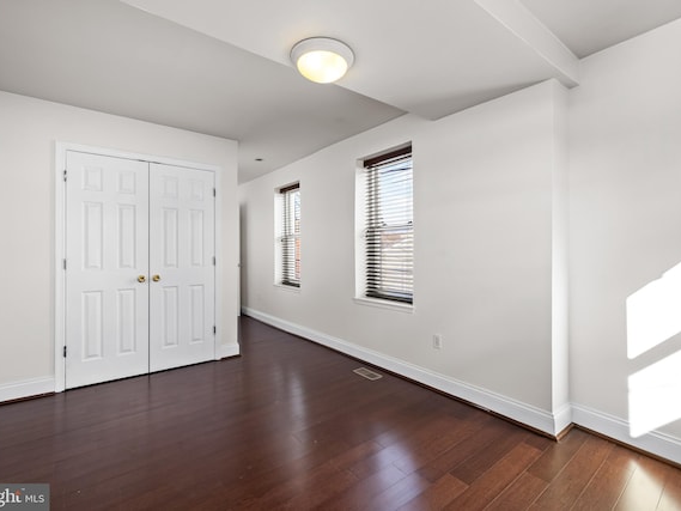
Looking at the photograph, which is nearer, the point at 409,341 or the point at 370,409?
the point at 370,409

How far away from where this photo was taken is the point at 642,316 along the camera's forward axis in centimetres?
205

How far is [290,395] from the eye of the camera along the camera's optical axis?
293 centimetres

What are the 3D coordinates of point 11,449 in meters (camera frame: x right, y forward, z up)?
(-2.04, 2.19, -1.20)

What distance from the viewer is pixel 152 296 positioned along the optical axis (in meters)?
3.58

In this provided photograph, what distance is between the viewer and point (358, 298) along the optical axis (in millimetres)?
3879

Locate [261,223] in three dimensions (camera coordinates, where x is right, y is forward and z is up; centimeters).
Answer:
(-134, 593, 55)

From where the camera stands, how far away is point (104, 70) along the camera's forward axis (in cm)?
257

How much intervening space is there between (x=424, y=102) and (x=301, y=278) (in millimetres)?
2927

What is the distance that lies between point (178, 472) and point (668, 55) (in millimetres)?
3670

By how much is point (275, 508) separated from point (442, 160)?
2686 millimetres

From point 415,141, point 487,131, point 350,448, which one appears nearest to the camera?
point 350,448

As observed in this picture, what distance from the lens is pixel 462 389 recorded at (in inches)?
109

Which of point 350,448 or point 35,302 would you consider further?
point 35,302

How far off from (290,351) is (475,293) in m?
2.40

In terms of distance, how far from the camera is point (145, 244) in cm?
354

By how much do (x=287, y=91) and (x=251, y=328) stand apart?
367 cm

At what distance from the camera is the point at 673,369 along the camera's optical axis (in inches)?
76.5

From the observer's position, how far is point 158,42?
224 cm

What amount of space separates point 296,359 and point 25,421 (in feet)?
7.28

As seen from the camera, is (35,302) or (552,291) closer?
(552,291)

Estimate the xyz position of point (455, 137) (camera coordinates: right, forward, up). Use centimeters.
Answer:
(96, 284, 99)

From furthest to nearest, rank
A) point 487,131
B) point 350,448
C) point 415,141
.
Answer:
point 415,141 → point 487,131 → point 350,448
